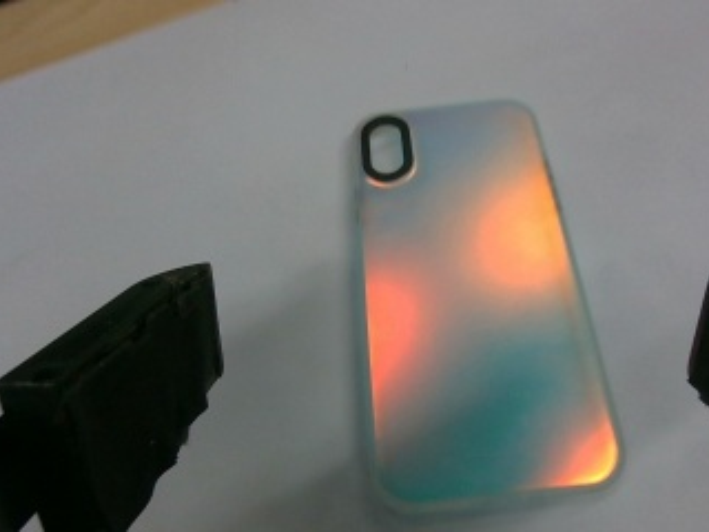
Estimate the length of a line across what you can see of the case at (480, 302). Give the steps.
Physical size ≈ 8.1 cm
Endpoints: (353, 330), (578, 282)
Size in pixels = √((578 − 353)² + (330 − 282)²) = 230 px
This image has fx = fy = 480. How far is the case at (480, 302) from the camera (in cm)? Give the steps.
Distance = focal length × physical size ÷ size in pixels = 480 × 8.1 ÷ 230 = 16.9 cm
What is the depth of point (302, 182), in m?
0.20
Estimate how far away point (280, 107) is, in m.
0.21
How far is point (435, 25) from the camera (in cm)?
23.0
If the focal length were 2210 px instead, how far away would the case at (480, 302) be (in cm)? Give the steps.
Distance = focal length × physical size ÷ size in pixels = 2210 × 8.1 ÷ 230 = 77.8 cm
